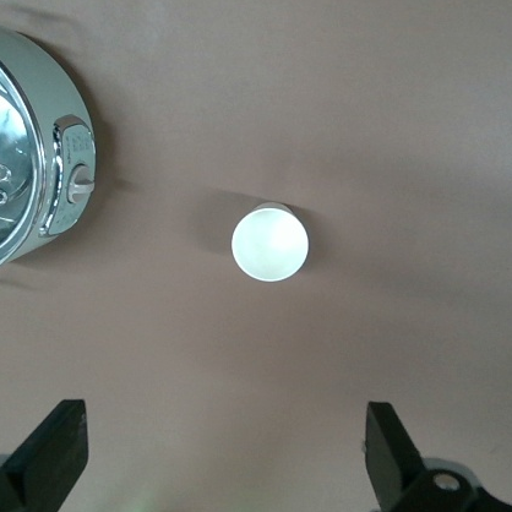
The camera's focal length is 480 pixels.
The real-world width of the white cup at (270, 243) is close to 7.6 centimetres.
